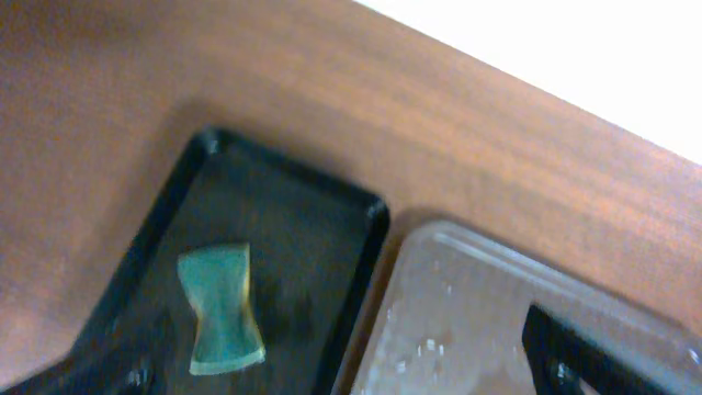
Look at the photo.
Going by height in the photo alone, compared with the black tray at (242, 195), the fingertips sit lower.
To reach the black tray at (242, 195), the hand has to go left.
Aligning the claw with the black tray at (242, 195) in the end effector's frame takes 0.10 m to the left and 0.07 m down.
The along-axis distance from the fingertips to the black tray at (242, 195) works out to 0.23 m.
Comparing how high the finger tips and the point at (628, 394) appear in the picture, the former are higher.
